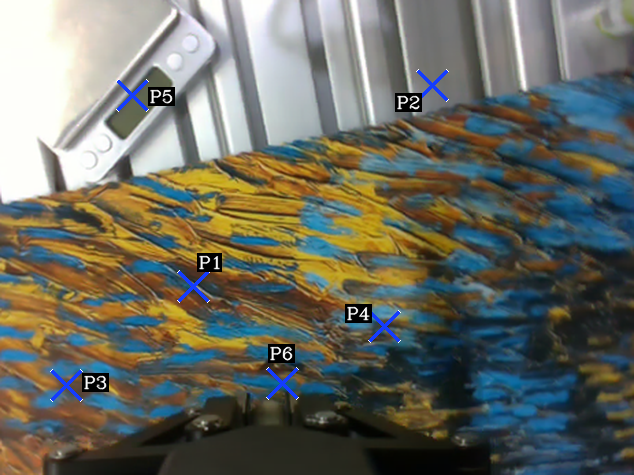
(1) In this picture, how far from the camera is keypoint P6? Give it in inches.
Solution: 14.3 inches
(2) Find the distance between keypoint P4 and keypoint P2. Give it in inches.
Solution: 5.3 inches
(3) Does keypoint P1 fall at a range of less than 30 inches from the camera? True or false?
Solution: true
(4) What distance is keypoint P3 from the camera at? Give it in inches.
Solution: 14.4 inches
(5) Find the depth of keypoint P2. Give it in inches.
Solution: 13.1 inches
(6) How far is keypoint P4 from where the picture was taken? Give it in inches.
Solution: 14.0 inches
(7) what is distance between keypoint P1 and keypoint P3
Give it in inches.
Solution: 3.9 inches
